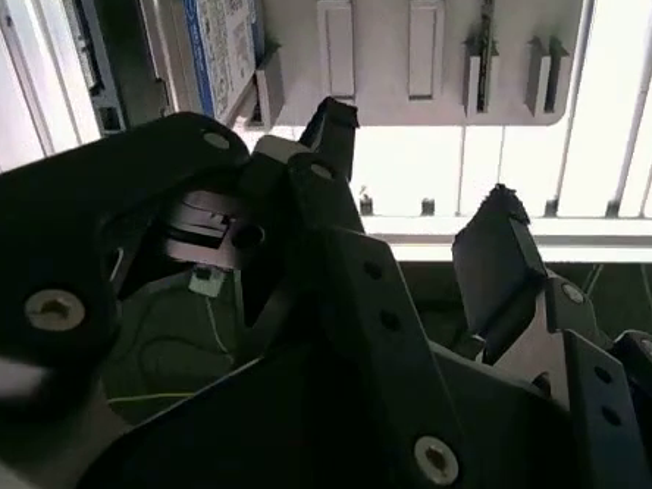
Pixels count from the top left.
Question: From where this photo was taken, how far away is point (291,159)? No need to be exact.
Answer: 11 centimeters.

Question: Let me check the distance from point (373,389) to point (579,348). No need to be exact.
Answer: 5 centimeters.

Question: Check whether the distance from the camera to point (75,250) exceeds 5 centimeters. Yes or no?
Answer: Yes.

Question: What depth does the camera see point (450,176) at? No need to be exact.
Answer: 36 centimeters.

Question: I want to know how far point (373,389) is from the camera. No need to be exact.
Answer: 7 centimeters.

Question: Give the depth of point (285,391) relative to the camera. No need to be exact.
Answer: 8 centimeters.

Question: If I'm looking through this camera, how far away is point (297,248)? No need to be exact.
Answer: 10 centimeters.

